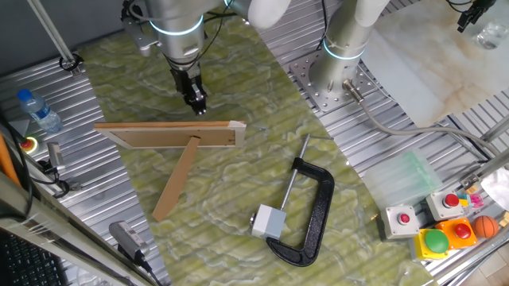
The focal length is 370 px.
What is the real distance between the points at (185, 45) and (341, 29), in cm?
48.7
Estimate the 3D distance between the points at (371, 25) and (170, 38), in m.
0.57
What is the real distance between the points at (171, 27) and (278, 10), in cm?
19.4
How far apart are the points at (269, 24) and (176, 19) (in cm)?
16.3
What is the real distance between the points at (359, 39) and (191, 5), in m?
0.55
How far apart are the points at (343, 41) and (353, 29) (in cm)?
5.2
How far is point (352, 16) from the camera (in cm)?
94.5
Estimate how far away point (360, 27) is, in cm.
97.2
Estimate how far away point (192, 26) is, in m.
0.68
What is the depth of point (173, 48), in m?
0.71
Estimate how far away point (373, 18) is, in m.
0.96
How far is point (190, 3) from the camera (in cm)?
62.9
